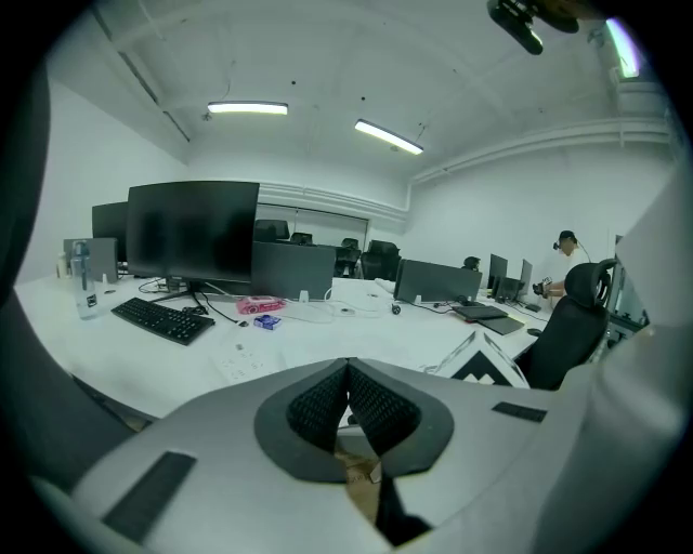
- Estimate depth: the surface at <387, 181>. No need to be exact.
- 3.4 m
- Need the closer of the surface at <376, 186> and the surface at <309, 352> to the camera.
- The surface at <309, 352>
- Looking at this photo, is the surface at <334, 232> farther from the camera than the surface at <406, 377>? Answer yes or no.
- Yes
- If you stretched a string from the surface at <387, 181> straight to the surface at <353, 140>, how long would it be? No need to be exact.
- 1.2 m
